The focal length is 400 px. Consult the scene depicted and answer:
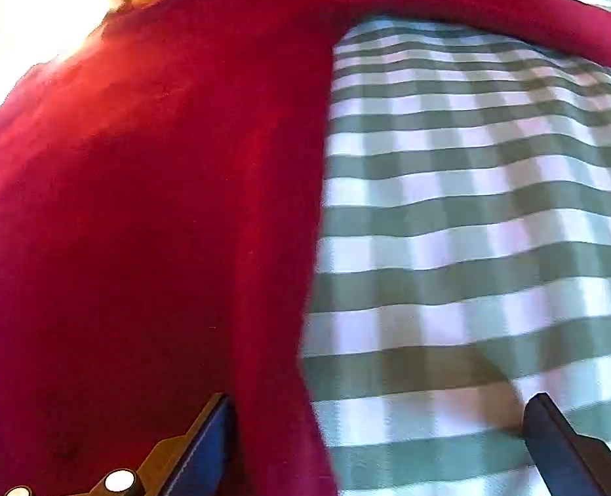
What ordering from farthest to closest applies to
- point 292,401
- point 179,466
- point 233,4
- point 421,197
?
point 233,4 → point 421,197 → point 292,401 → point 179,466

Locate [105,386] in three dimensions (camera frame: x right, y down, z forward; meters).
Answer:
(-0.081, 0.051, 0.140)

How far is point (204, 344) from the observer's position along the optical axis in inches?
5.64

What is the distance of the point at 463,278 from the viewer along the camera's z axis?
13.7 cm

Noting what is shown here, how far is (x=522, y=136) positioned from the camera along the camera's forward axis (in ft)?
0.561

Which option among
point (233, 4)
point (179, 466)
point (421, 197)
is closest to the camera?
point (179, 466)

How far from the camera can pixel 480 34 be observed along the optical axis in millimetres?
246

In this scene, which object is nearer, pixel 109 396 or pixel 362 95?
pixel 109 396

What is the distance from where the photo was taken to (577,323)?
4.58 inches

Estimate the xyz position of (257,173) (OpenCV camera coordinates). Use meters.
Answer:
(-0.022, -0.034, 0.183)

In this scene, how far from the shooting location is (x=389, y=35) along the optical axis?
10.00 inches

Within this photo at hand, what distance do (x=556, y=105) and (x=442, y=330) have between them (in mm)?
150

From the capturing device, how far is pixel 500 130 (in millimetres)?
177

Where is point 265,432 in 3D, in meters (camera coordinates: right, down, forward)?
(-0.014, 0.055, 0.115)

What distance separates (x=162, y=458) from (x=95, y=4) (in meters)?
0.715

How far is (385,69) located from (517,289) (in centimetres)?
15.7

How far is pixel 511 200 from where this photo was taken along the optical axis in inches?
5.97

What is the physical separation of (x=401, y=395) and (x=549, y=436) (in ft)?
0.156

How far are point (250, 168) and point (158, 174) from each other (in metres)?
0.055

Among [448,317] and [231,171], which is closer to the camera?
[448,317]

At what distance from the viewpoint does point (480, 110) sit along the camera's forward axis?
0.190m

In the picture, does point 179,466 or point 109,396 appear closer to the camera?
point 179,466

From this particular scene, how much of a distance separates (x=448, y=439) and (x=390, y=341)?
37mm
